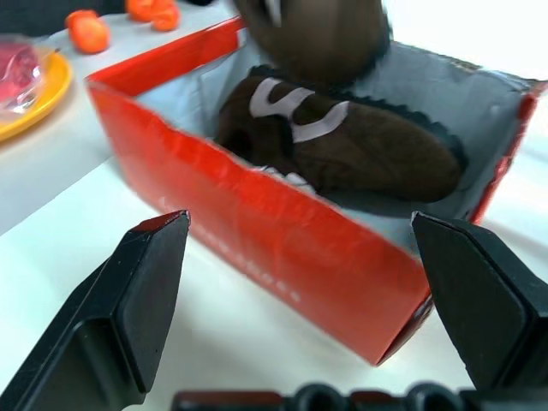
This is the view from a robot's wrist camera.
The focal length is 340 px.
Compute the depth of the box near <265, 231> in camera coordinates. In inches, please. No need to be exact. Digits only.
6
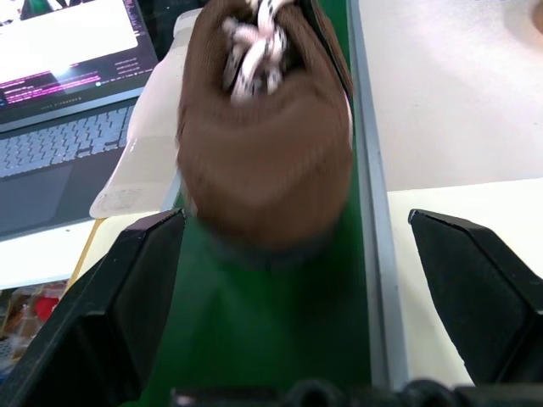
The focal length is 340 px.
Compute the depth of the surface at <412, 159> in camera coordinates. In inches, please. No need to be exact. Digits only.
8
